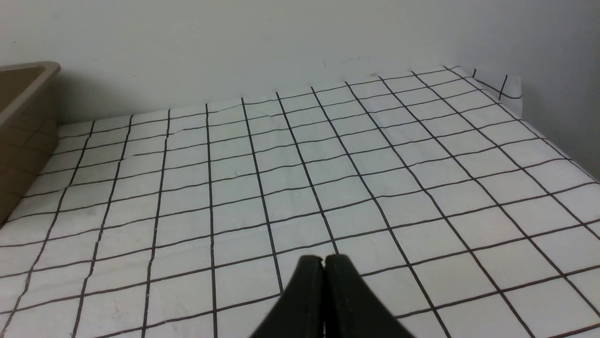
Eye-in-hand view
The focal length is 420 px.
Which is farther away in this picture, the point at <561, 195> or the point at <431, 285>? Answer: The point at <561, 195>
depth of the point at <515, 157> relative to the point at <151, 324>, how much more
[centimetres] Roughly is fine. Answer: 14 cm
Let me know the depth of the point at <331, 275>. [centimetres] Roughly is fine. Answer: 9 cm
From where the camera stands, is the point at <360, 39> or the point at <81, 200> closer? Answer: The point at <81, 200>
